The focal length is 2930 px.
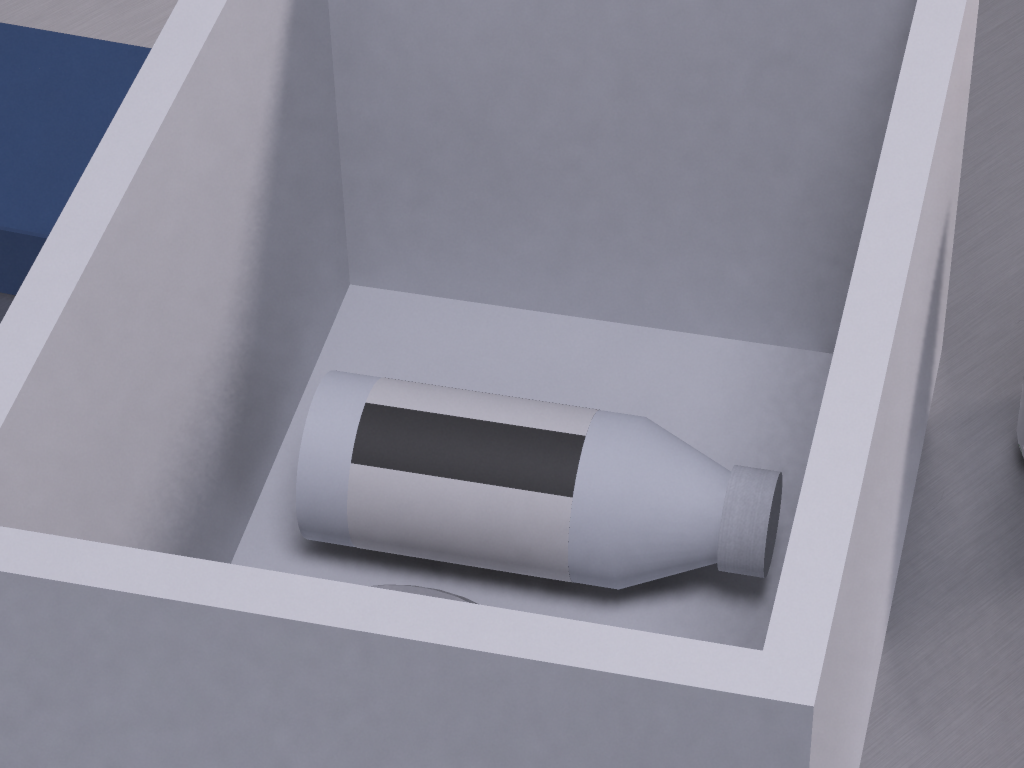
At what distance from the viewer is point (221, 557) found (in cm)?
83.4

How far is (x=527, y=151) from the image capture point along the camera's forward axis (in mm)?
879

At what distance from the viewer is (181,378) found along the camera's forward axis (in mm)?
771

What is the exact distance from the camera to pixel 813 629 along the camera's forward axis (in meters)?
0.596

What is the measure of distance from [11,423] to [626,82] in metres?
0.266

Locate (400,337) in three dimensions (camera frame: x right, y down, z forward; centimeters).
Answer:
(-3.5, -1.5, 91.5)

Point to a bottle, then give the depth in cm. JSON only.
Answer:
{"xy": [523, 486], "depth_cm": 80.5}

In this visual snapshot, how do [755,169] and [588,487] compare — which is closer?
[588,487]

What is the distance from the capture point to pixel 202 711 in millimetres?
629

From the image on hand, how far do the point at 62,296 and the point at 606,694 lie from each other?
17.0 cm

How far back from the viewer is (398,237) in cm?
91.5

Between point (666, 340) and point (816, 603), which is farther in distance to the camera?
point (666, 340)

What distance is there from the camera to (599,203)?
0.886m

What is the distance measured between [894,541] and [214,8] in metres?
0.232

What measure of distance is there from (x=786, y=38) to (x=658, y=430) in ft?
0.385

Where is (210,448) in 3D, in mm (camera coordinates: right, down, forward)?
(-83, 18, 807)

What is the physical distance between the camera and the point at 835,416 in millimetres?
642

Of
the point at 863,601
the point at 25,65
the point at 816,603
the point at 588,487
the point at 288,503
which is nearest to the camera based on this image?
the point at 816,603
